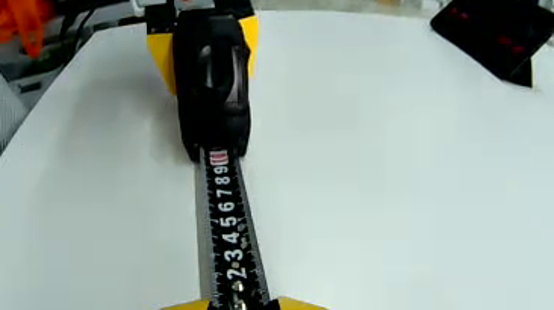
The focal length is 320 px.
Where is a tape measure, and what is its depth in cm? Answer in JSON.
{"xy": [236, 279], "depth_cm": 12.5}
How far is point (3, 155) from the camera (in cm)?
21.2
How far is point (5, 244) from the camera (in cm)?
14.4
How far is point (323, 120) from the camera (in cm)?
24.0
